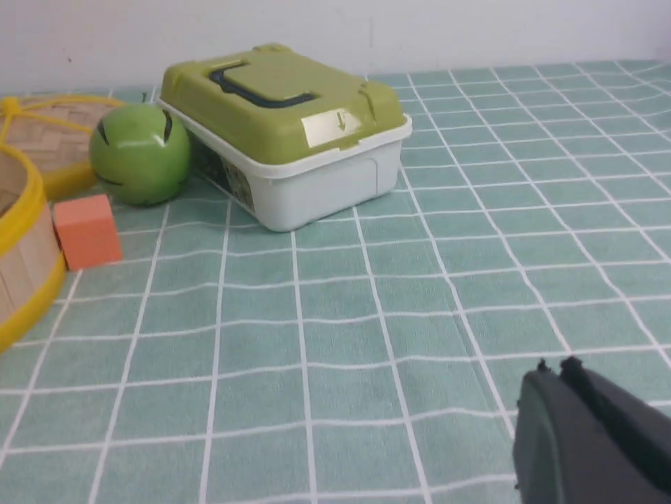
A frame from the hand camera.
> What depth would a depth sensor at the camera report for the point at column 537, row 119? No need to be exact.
634 millimetres
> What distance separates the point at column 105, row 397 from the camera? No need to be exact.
323 millimetres
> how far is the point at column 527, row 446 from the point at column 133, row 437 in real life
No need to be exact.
245 millimetres
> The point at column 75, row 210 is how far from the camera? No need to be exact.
418 millimetres
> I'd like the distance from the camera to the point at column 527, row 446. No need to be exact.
98 millimetres
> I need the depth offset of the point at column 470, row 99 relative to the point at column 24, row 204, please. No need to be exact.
320 millimetres
